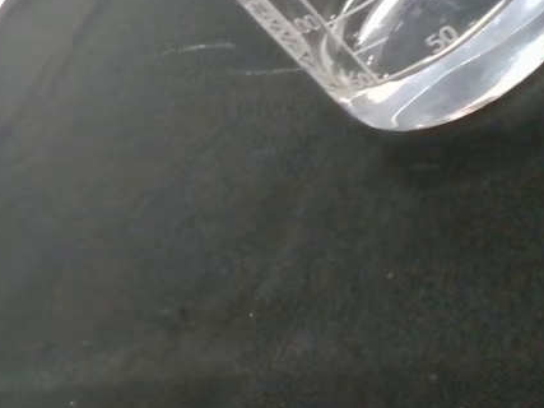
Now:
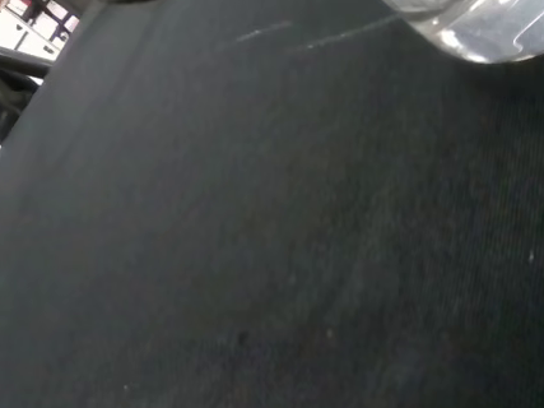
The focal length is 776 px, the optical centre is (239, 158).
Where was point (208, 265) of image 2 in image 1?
[155, 250]
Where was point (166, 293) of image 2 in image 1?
[118, 269]
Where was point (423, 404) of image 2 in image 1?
[312, 368]
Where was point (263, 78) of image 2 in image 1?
[206, 92]
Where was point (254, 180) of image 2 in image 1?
[196, 183]
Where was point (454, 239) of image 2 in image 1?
[342, 255]
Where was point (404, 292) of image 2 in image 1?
[306, 290]
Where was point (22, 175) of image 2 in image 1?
out of view
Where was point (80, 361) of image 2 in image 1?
[40, 318]
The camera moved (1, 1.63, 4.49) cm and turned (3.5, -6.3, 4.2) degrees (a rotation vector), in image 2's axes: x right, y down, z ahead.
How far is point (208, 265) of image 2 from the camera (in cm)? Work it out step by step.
In image 1: (155, 250)
Lens distortion: small
With the camera's turn undone = (155, 250) rotated by (-3.5, 6.3, -4.2) degrees = (249, 301)
Parallax in x = 249 - 208 = 41 px
Pixels from centre = 249 - 239 = 10 px
Depth = (focal length × move right - pixels from centre × move ahead) / parallax = (776 × 1 - 10 × 4.49) / 41 = (776 - 44.9) / 41 = 731.1 / 41 = 17.8 cm
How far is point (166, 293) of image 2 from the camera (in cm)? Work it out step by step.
In image 1: (118, 269)
Lens distortion: small
With the camera's turn undone = (118, 269) rotated by (-3.5, 6.3, -4.2) degrees = (214, 322)
Parallax in x = 214 - 166 = 48 px
Pixels from centre = 214 - 239 = -25 px
Depth = (focal length × move right - pixels from centre × move ahead) / parallax = (776 × 1 - (-25) × 4.49) / 48 = (776 - (-112.25)) / 48 = 888.25 / 48 = 18.5 cm
